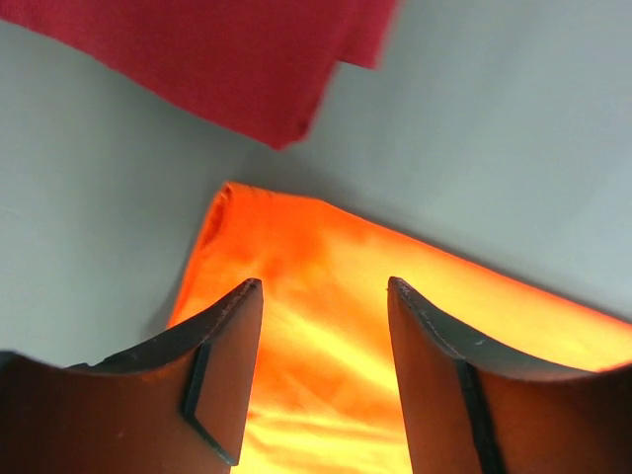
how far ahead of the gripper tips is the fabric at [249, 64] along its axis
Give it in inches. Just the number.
0.7
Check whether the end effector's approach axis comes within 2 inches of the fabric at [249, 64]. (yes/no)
no
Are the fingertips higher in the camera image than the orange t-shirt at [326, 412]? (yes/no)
yes
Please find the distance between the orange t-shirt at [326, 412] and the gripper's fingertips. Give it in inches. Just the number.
3.5
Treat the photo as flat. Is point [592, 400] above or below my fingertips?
below
